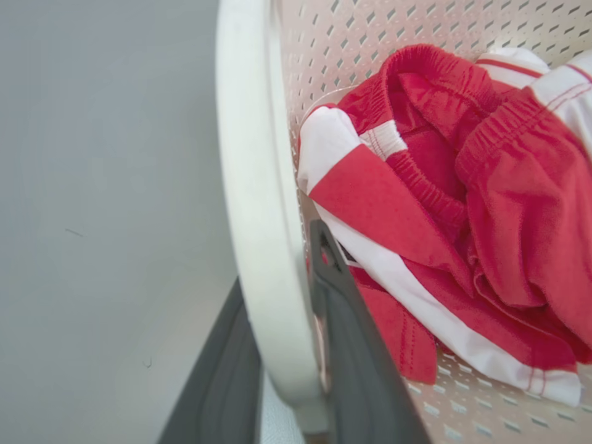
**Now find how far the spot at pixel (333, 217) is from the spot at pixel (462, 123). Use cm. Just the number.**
8.0

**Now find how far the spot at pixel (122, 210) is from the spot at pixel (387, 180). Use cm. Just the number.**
18.0

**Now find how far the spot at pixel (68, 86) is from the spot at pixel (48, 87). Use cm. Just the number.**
1.5

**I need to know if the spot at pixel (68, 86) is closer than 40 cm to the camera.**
yes

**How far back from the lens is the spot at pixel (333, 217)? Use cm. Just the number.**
15.6

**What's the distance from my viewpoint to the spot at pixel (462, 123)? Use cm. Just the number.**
15.0

